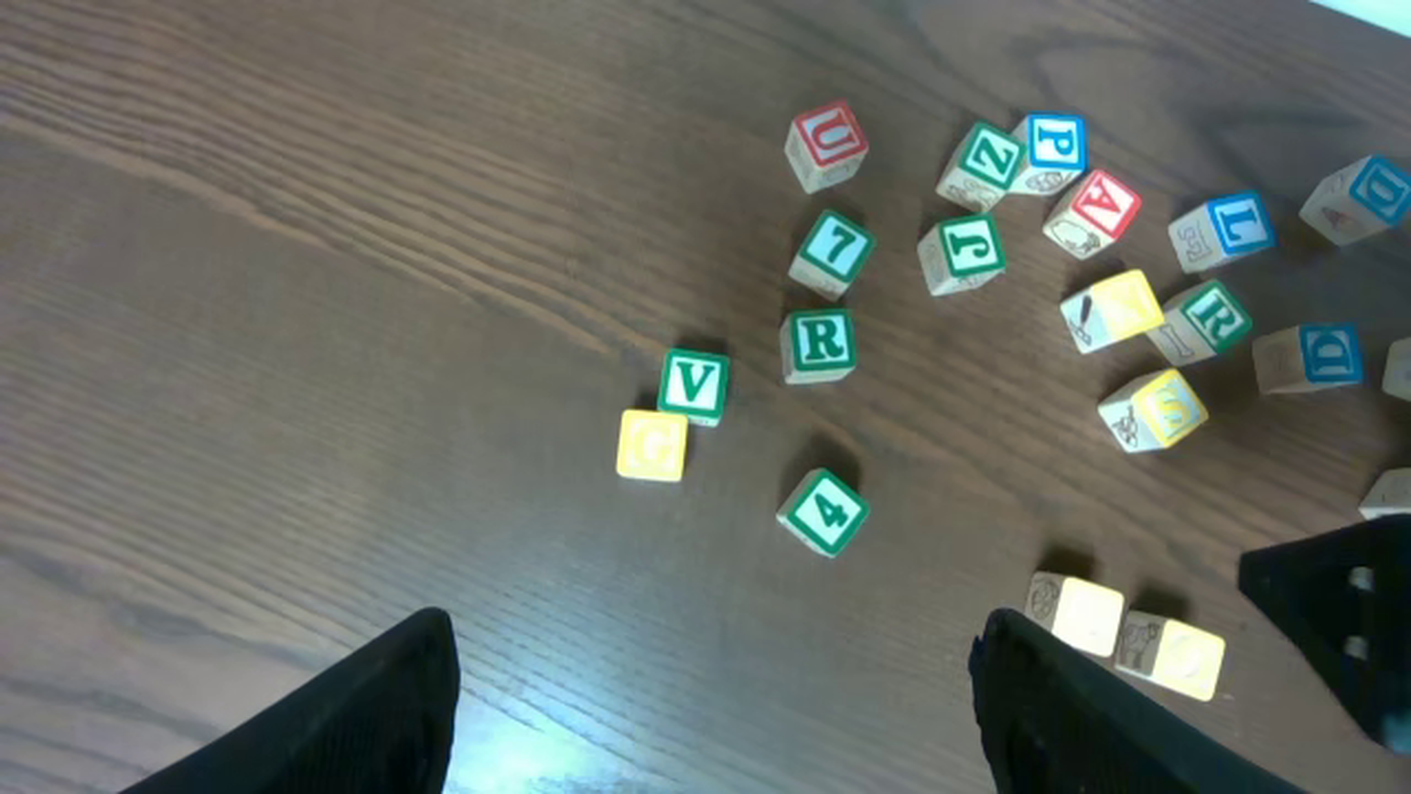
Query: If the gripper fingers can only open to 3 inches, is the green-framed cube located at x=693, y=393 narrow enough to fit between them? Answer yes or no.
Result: Yes.
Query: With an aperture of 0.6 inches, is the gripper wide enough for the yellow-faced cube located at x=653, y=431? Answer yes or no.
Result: No.
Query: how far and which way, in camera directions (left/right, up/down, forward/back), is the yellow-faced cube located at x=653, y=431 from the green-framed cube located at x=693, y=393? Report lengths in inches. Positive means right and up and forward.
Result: -0.7, -0.7, -0.2
